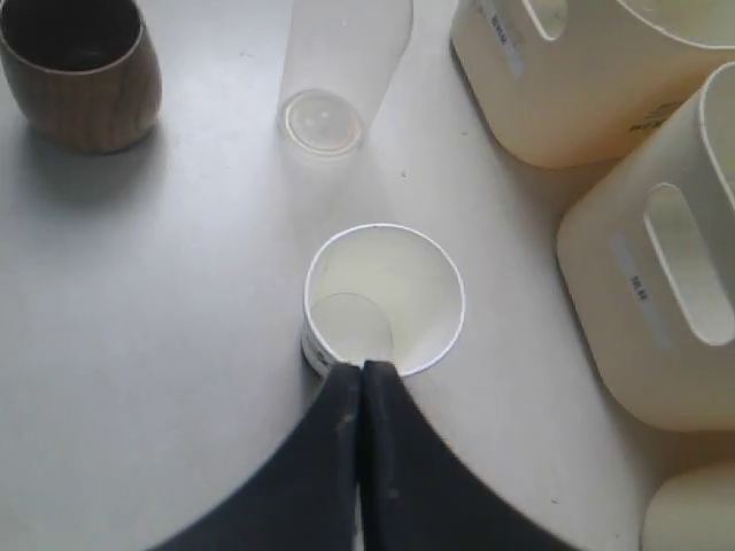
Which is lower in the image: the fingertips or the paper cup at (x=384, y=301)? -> the fingertips
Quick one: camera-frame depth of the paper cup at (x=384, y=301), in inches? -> ~12.9 inches
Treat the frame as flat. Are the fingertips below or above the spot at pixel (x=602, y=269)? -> below
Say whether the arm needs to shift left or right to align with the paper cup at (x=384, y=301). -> right
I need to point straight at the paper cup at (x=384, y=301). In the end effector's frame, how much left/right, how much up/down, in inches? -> right 0.5 inches, then down 2.7 inches
